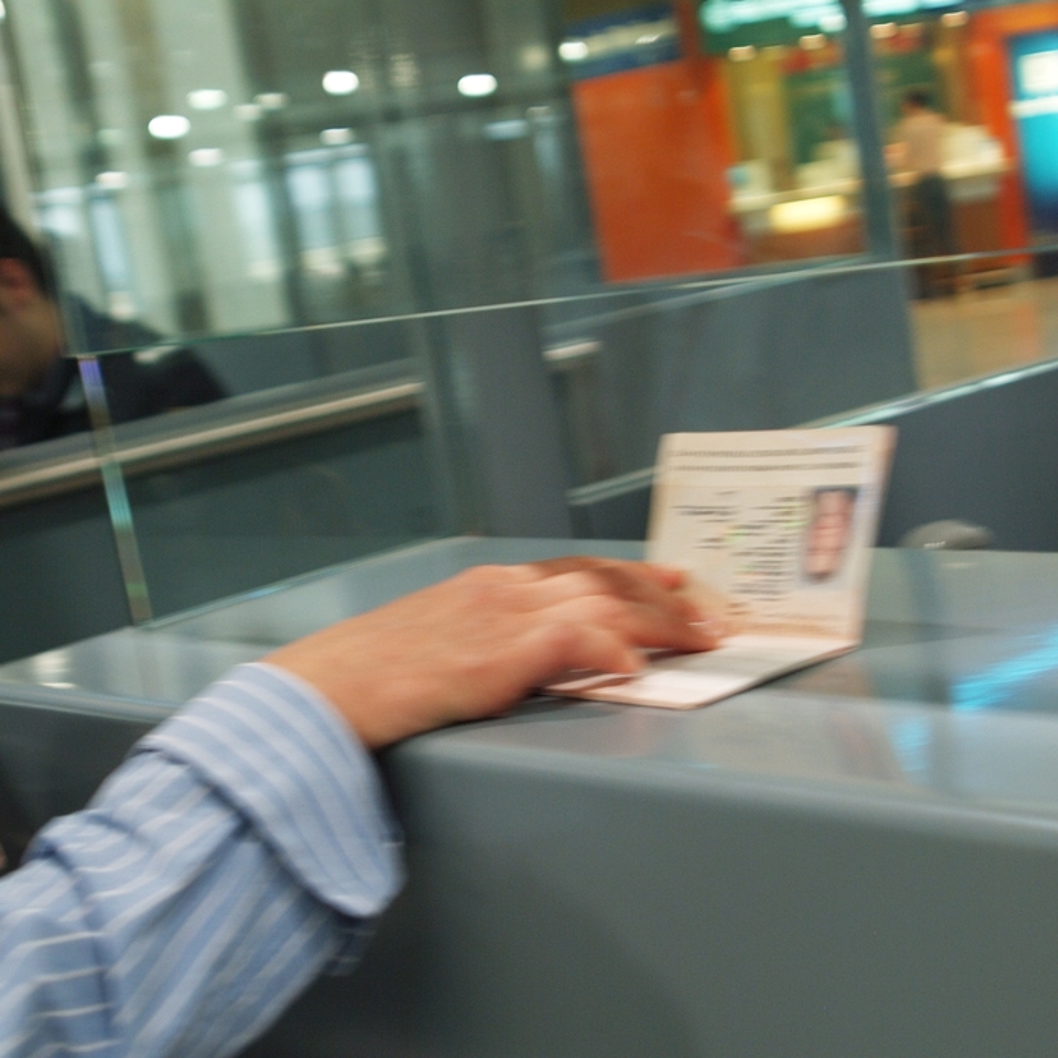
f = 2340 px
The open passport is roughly 12 centimeters across.
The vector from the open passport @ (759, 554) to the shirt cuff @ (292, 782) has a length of 25 centimeters.
